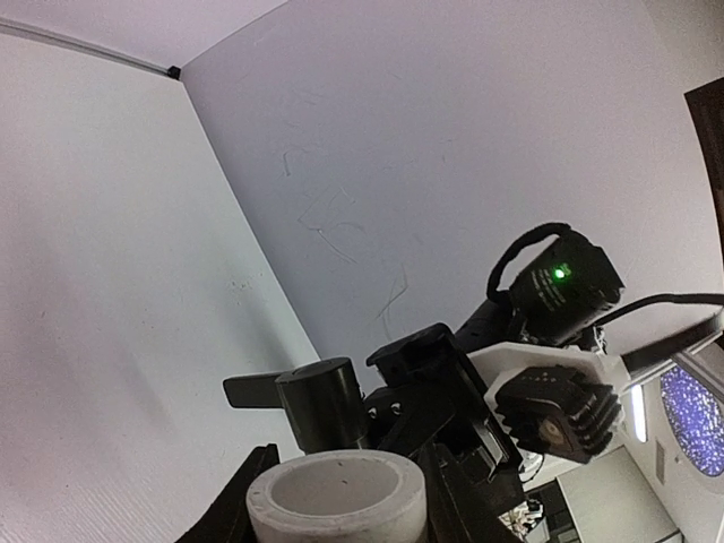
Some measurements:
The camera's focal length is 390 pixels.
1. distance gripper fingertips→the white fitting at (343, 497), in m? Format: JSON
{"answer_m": 0.013}
